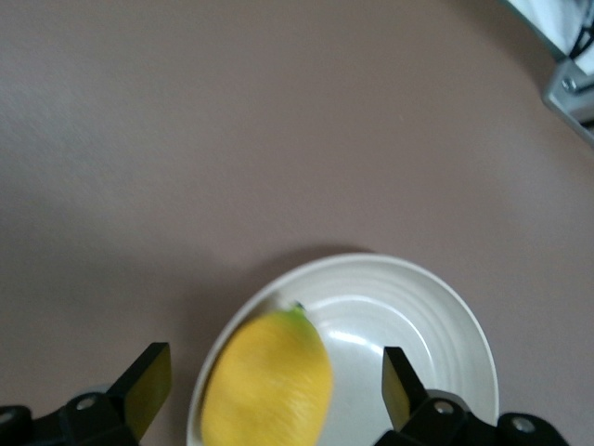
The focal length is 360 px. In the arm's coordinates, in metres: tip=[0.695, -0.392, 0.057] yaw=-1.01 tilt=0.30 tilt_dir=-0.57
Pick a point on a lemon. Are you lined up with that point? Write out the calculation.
Lemon: at (270, 381)
Going straight down, the gripper lands at: (277, 363)
Offset right in the picture ≈ -0.004 m
Offset up in the picture ≈ -0.006 m
Picture right, in the arm's axes = (cos(yaw), sin(yaw)) = (cos(-1.01), sin(-1.01)) = (0.532, -0.847)
Picture up, in the arm's axes = (-sin(yaw), cos(yaw)) = (0.847, 0.532)
Move = offset right × picture right + offset up × picture up = -0.004 × (0.532, -0.847) + (-0.006) × (0.847, 0.532) = (-0.007, 0.000) m
Goal = tip + move = (0.695, -0.392) + (-0.007, 0.000) = (0.688, -0.392) m
Length of the move = √((-0.007)² + 0.000²) = 0.007 m
Lined up (within 0.02 m)? 0.007 < 0.02, so yes
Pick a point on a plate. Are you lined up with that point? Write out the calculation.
Plate: at (427, 317)
Going straight down, the gripper lands at: (277, 363)
Offset right in the picture ≈ 0.113 m
Offset up in the picture ≈ 0.003 m
Picture right, in the arm's axes = (cos(yaw), sin(yaw)) = (cos(-1.01), sin(-1.01)) = (0.532, -0.847)
Picture up, in the arm's axes = (-sin(yaw), cos(yaw)) = (0.847, 0.532)
Move = offset right × picture right + offset up × picture up = 0.113 × (0.532, -0.847) + 0.003 × (0.847, 0.532) = (0.063, -0.094) m
Goal = tip + move = (0.695, -0.392) + (0.063, -0.094) = (0.758, -0.486) m
Length of the move = √(0.063² + (-0.094)²) = 0.113 m
Lined up (within 0.02 m)? 0.113 ≥ 0.02, so no
